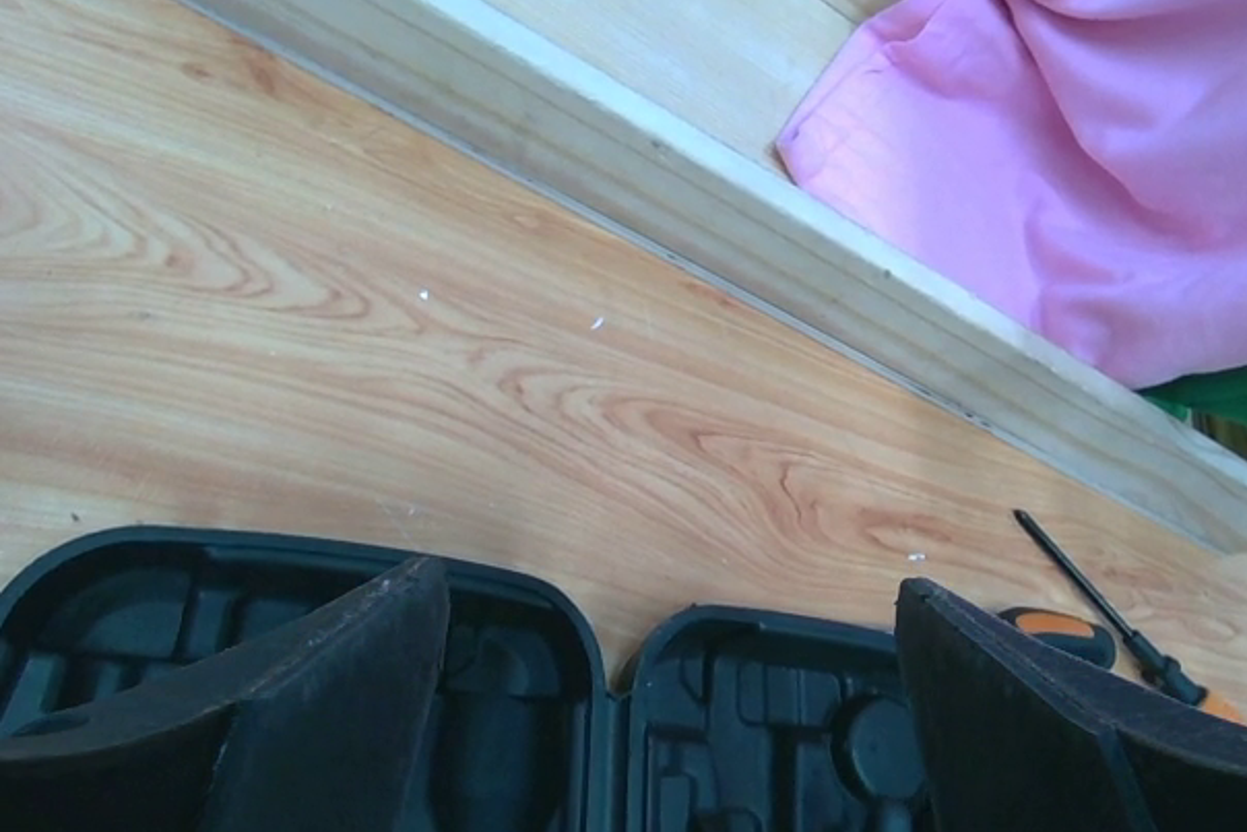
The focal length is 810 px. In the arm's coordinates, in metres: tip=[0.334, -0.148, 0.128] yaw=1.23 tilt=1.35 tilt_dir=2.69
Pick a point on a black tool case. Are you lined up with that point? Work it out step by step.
Black tool case: at (686, 822)
Spot straight below the gripper: (506, 689)
Gap right in the picture ≈ 0.055 m
Gap up in the picture ≈ -0.033 m
Picture right, in the arm's axes = (cos(yaw), sin(yaw)) = (cos(1.23), sin(1.23)) = (0.334, 0.942)
Picture up, in the arm's axes = (-sin(yaw), cos(yaw)) = (-0.942, 0.334)
Move = gap right * picture right + gap up * picture up = 0.055 * (0.334, 0.942) + (-0.033) * (-0.942, 0.334) = (0.049, 0.041) m
Target = tip + move = (0.334, -0.148) + (0.049, 0.041) = (0.383, -0.107) m
Length of the move = sqrt(0.049^2 + 0.041^2) = 0.064 m
Lined up (within 0.02 m)? 0.064 >= 0.02, so no
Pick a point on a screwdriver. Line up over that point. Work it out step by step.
Screwdriver: at (1159, 667)
Spot straight below the gripper: (506, 689)
Gap right in the picture ≈ 0.310 m
Gap up in the picture ≈ 0.046 m
Picture right, in the arm's axes = (cos(yaw), sin(yaw)) = (cos(1.23), sin(1.23)) = (0.334, 0.942)
Picture up, in the arm's axes = (-sin(yaw), cos(yaw)) = (-0.942, 0.334)
Move = gap right * picture right + gap up * picture up = 0.310 * (0.334, 0.942) + 0.046 * (-0.942, 0.334) = (0.060, 0.307) m
Target = tip + move = (0.334, -0.148) + (0.060, 0.307) = (0.394, 0.159) m
Length of the move = sqrt(0.060^2 + 0.307^2) = 0.313 m
Lined up before moving (within 0.02 m)? 0.313 >= 0.02, so no
